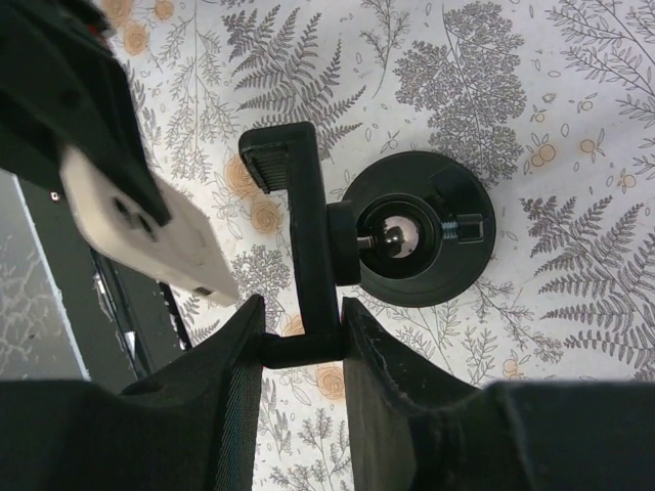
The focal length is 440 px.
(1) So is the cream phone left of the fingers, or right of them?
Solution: left
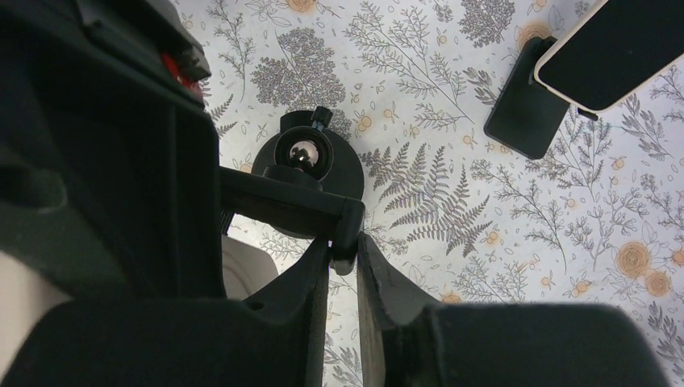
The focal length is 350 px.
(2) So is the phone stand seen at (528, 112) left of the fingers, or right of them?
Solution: right
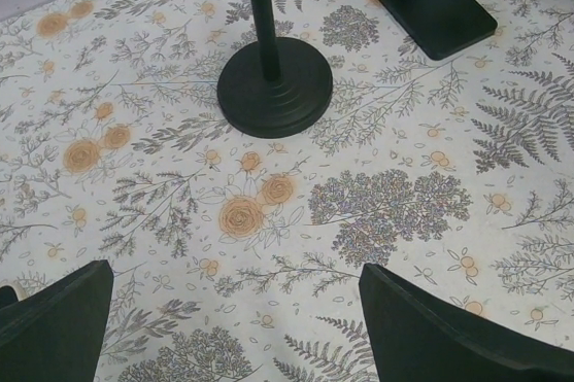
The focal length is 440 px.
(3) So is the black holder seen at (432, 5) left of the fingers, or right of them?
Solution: right
